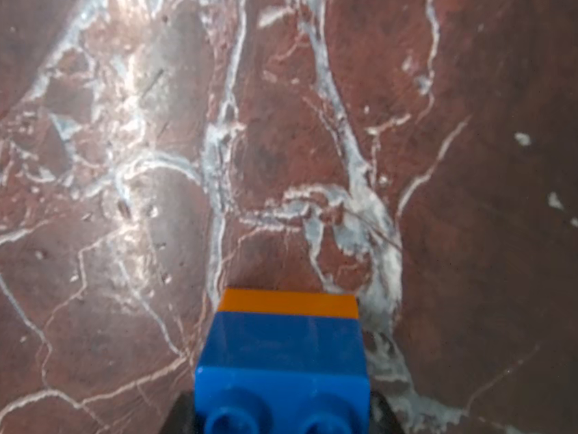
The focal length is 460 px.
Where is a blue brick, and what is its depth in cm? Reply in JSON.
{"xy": [281, 391], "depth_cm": 8.4}
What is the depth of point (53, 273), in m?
0.115
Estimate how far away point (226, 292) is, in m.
0.108
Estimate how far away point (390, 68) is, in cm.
9.9
